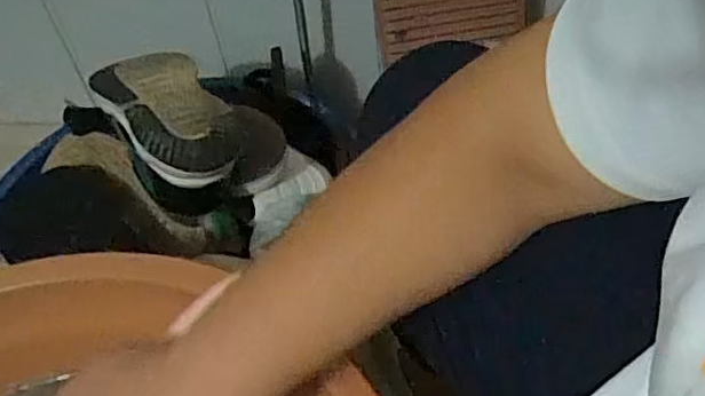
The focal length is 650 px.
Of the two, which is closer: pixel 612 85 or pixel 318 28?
pixel 612 85

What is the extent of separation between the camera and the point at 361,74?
102.7 cm

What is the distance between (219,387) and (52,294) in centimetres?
22.5

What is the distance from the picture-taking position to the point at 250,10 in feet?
3.194

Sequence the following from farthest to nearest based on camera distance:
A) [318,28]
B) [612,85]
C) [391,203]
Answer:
[318,28] → [391,203] → [612,85]

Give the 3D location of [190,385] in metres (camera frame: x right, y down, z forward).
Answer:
(-0.078, 0.091, 0.343)

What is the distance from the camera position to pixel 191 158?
624mm

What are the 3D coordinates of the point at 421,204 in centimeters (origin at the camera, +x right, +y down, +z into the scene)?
(3.5, 0.3, 31.8)

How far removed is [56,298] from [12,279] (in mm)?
34

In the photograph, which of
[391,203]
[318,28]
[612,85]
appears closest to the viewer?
[612,85]

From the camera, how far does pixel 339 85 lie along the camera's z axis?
3.383 ft

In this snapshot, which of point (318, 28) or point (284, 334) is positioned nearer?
point (284, 334)

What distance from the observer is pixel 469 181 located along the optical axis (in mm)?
312

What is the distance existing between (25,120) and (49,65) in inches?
5.60

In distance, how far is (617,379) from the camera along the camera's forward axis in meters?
0.315

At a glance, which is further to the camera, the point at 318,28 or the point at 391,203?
the point at 318,28

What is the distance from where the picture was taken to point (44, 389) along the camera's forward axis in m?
0.534

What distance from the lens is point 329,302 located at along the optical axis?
1.082 feet

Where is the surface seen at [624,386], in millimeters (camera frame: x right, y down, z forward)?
(132, 91, 313)

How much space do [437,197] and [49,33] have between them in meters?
1.007

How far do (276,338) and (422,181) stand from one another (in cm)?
10.6

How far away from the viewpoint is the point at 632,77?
0.233 metres

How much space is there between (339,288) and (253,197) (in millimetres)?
442
